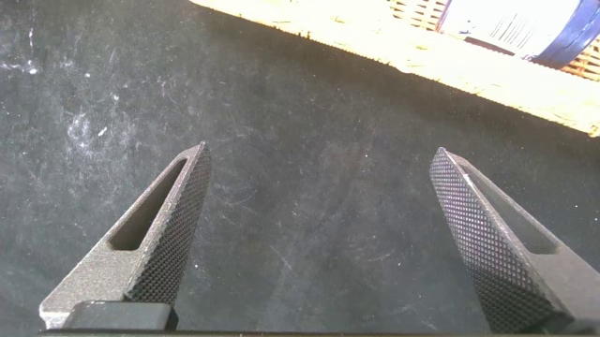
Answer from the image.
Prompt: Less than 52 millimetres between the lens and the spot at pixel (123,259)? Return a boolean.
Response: false

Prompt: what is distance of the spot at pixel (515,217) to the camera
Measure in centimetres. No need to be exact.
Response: around 9 centimetres

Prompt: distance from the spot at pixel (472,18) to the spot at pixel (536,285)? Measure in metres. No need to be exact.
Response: around 0.18 metres

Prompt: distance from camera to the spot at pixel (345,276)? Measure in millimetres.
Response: around 255 millimetres

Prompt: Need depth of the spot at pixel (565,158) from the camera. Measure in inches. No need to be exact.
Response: around 9 inches

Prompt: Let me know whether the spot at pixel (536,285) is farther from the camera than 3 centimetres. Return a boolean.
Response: true

